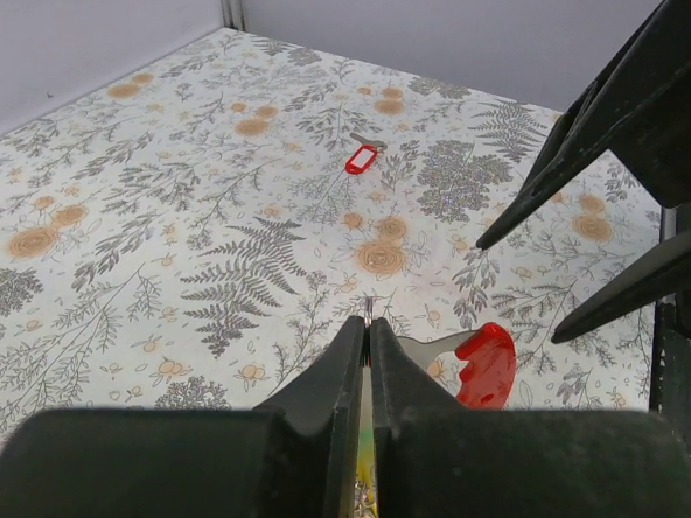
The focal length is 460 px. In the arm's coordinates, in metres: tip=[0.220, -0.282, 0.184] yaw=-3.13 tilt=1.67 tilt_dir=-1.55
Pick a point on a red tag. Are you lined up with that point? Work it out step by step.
Red tag: at (362, 160)
Where the gripper would land if lowered straight down: (353, 505)
Gap right in the picture ~ -0.003 m
Gap up in the picture ~ 0.354 m
Picture right, in the arm's axes = (cos(yaw), sin(yaw)) = (cos(-3.13), sin(-3.13)) = (-1.000, -0.012)
Picture up, in the arm's axes = (-sin(yaw), cos(yaw)) = (0.012, -1.000)
Move = gap right * picture right + gap up * picture up = -0.003 * (-1.000, -0.012) + 0.354 * (0.012, -1.000) = (0.007, -0.354) m
Goal = tip + move = (0.220, -0.282) + (0.007, -0.354) = (0.227, -0.636) m
Distance to move = sqrt(0.007**2 + (-0.354)**2) = 0.354 m
Lined up (within 0.02 m)? 0.354 >= 0.02, so no
